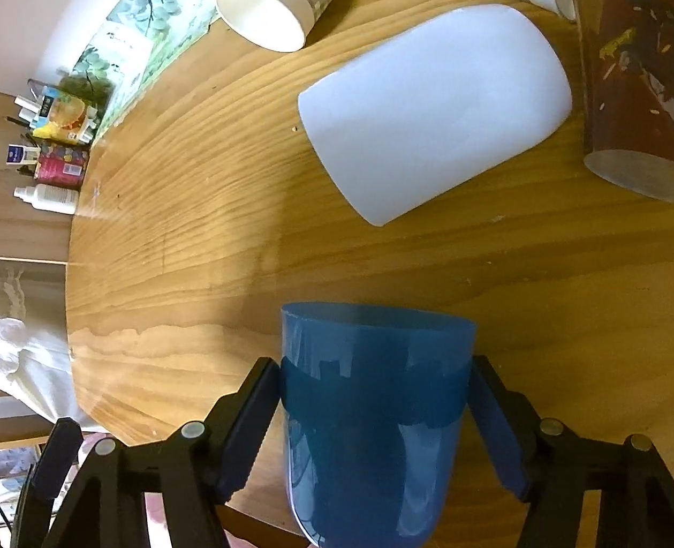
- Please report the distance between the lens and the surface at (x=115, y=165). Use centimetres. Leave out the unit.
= 34.1
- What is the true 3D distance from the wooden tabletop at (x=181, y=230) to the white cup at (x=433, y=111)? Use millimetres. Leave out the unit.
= 210
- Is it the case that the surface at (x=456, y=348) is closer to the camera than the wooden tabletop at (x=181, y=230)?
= yep
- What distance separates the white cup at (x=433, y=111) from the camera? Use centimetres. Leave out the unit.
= 9.2
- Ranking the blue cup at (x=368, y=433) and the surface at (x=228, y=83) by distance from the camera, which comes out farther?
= surface at (x=228, y=83)
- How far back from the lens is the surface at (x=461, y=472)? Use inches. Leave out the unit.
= 4.9
